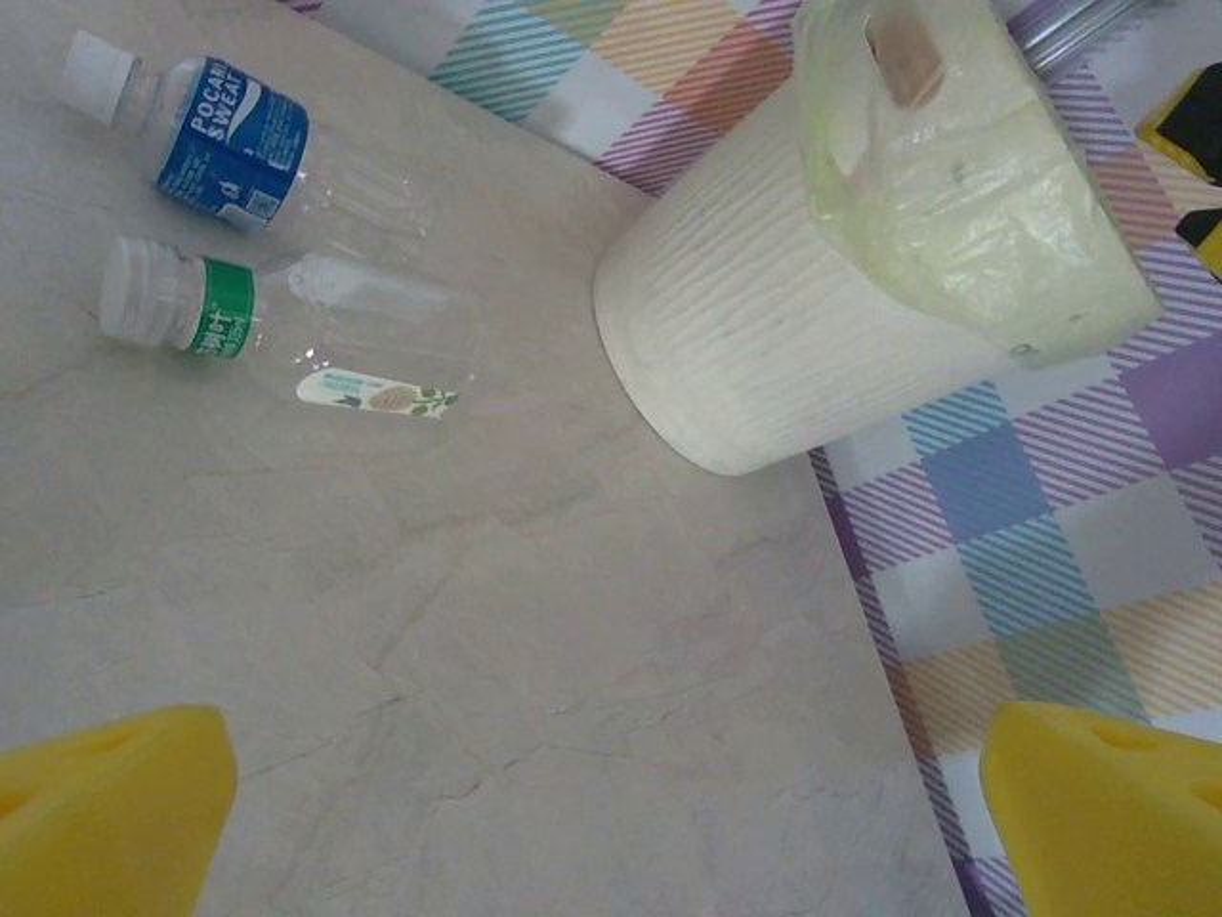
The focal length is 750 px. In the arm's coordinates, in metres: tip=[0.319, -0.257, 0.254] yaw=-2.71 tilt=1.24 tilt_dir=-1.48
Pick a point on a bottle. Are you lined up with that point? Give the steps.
Bottle: pixel (337, 333)
Spot straight below the gripper: (65, 910)
Gap right in the image ≈ 0.010 m
Gap up in the image ≈ 0.211 m
Image right, in the arm's axes = (cos(yaw), sin(yaw)) = (cos(-2.71), sin(-2.71)) = (-0.908, -0.418)
Image up, in the arm's axes = (-sin(yaw), cos(yaw)) = (0.418, -0.908)
Move = gap right × image right + gap up × image up = 0.010 × (-0.908, -0.418) + 0.211 × (0.418, -0.908) = (0.079, -0.196) m
Target = tip + move = (0.319, -0.257) + (0.079, -0.196) = (0.398, -0.453) m
Length of the move = √(0.079² + (-0.196)²) = 0.211 m
Lined up (within 0.02 m)? 0.211 ≥ 0.02, so no
